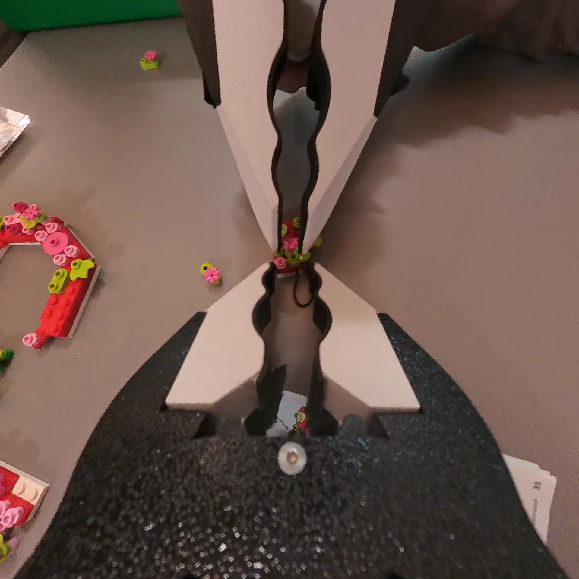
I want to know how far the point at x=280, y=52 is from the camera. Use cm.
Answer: 8.9cm.
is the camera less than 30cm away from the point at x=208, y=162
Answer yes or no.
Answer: Yes.
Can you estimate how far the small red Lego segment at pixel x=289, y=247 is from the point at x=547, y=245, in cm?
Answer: 15.8cm.
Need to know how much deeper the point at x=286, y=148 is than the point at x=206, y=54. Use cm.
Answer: 9.2cm.
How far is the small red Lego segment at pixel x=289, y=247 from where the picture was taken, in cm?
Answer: 12.4cm.
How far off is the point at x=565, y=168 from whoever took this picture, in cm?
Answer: 16.1cm.
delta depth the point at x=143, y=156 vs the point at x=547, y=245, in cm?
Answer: 3.9cm.
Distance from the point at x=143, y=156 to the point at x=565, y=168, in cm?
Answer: 29.8cm.
